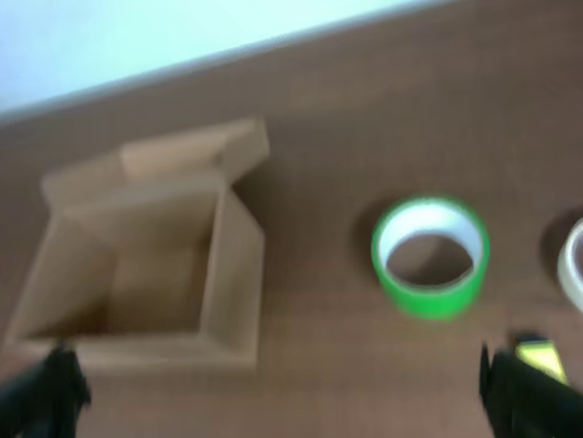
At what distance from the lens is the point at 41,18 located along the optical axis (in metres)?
0.563

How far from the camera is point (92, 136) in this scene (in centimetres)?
62.7

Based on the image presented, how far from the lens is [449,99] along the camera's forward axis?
45.4cm

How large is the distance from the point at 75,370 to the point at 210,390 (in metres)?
0.308

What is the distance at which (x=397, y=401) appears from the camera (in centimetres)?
32.2

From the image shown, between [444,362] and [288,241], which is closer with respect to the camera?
[444,362]

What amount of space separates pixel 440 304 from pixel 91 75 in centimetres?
62.4

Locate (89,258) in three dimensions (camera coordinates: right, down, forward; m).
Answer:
(-0.219, 0.043, 0.439)

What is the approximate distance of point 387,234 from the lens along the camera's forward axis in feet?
1.182

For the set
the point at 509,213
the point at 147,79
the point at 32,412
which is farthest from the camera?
the point at 147,79

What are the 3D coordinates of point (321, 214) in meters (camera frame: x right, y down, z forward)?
(0.032, -0.005, 0.429)

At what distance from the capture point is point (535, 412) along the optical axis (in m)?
0.076

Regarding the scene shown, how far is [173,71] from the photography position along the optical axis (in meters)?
0.646

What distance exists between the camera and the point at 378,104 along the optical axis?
0.481 metres

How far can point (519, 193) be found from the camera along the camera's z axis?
0.376 meters

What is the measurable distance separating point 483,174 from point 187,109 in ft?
1.318

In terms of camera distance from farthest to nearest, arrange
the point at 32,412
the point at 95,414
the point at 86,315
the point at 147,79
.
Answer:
1. the point at 147,79
2. the point at 86,315
3. the point at 95,414
4. the point at 32,412

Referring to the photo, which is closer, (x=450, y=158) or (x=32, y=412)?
(x=32, y=412)

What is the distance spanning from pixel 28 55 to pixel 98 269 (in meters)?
0.396

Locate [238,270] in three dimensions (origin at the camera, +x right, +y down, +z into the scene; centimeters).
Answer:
(-4.6, 4.4, 35.7)

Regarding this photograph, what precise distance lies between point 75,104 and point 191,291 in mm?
460

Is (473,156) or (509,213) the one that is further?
(473,156)

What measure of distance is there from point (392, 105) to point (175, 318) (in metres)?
0.336
